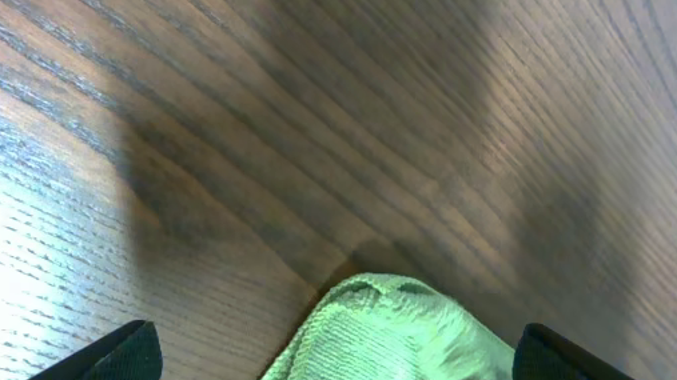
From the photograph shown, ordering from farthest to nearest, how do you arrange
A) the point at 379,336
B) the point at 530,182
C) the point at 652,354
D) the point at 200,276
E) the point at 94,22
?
the point at 652,354 → the point at 530,182 → the point at 379,336 → the point at 200,276 → the point at 94,22

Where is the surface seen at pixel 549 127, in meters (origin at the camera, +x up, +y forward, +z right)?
(0.031, 0.215, 0.104)

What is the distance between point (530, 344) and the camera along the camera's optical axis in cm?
8.7

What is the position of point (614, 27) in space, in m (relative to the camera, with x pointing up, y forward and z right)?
(0.084, 0.223, 0.142)

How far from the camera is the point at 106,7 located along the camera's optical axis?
0.414 feet

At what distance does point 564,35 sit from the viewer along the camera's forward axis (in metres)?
0.209

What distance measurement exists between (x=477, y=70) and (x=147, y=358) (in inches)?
6.54

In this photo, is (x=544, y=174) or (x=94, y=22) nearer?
(x=94, y=22)

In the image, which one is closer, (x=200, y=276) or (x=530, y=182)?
(x=200, y=276)

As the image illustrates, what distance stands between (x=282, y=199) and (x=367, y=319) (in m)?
0.058

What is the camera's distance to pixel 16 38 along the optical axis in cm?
11.8

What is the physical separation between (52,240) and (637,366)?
13.65 inches

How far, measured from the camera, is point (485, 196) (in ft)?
0.670

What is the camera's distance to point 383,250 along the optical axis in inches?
7.24

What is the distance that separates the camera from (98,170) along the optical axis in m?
0.133

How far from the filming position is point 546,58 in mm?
206

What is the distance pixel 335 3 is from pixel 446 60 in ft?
0.178

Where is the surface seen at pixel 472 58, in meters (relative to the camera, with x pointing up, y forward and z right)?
(0.057, 0.187, 0.057)

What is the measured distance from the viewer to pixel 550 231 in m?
0.229

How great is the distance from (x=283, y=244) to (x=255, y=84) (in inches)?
2.33

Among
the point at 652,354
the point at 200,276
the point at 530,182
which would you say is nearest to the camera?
the point at 200,276

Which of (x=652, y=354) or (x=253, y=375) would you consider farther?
(x=652, y=354)

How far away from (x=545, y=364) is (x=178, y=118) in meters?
0.122
